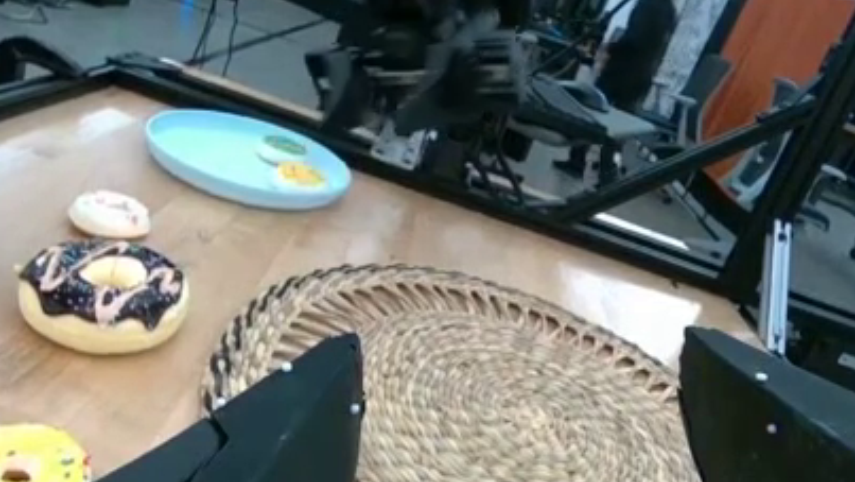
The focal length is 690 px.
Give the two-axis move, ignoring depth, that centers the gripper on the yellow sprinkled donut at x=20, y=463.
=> The sideways and vertical offset from the gripper's axis to the yellow sprinkled donut at x=20, y=463 is 174 millimetres left and 115 millimetres down.
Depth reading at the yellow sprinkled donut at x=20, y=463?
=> As far as I can tell, the yellow sprinkled donut at x=20, y=463 is 256 millimetres from the camera.
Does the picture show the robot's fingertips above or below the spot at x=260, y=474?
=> The robot's fingertips appear above the spot at x=260, y=474 in the picture.
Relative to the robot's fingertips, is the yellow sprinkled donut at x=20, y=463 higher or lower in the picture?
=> The yellow sprinkled donut at x=20, y=463 is lower in the picture.
